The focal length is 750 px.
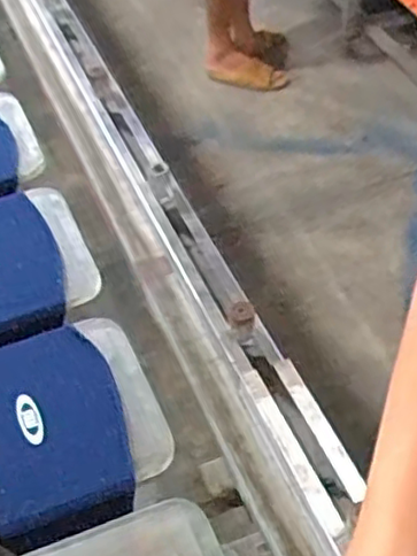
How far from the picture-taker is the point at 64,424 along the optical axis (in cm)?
69.0

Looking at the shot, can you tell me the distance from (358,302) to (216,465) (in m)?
1.230

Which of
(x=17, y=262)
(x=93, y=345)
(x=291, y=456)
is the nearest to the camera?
(x=291, y=456)

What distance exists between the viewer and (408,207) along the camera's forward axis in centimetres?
212.1

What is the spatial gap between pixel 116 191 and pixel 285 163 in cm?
147.2

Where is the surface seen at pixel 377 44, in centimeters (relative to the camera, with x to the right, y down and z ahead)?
(58.8, -79.5, 275.4)

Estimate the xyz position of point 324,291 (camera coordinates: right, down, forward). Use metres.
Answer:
(0.292, 0.037, 1.895)

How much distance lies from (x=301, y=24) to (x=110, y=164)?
206.0 centimetres

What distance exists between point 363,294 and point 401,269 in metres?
0.136

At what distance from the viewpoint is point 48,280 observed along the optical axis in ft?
2.690

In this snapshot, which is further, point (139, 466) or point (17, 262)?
point (17, 262)

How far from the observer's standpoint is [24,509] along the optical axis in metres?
0.627

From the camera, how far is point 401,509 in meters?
0.393

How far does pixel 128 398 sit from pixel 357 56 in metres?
2.289

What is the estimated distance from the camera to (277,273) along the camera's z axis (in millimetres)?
1956

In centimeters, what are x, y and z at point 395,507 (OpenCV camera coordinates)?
(10.3, 12.5, 39.5)

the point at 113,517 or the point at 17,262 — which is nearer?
the point at 113,517

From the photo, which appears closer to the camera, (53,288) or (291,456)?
(291,456)

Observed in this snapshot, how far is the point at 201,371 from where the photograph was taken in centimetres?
73.5

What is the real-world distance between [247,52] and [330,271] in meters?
1.025

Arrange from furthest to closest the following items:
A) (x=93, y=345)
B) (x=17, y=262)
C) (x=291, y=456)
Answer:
(x=17, y=262), (x=93, y=345), (x=291, y=456)

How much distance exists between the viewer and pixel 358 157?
232.4 centimetres

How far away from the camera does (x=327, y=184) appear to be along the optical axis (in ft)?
7.405
